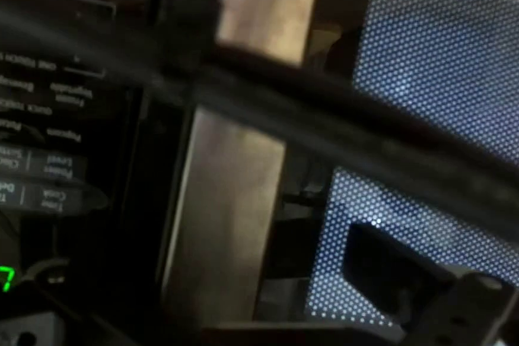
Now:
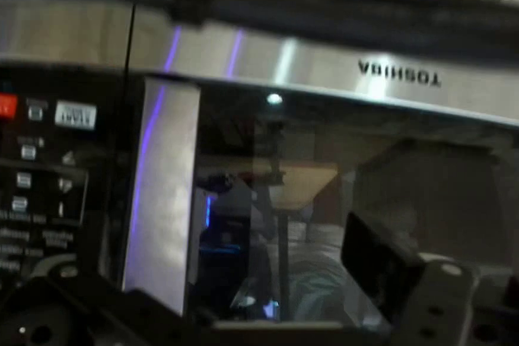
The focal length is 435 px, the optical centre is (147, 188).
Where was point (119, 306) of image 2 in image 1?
on the gripper
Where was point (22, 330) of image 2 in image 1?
on the gripper
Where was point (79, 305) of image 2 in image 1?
on the gripper
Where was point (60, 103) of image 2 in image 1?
out of view
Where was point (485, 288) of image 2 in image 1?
on the gripper
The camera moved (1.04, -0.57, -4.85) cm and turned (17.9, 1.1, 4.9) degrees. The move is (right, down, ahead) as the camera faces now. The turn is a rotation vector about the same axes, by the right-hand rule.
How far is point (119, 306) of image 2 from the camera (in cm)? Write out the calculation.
Match in image 1: it moves with the camera, so can't triangulate
Depth by eye ≈ 9.3 cm
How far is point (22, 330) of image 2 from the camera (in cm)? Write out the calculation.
Match in image 1: it moves with the camera, so can't triangulate
Depth by eye ≈ 11.1 cm
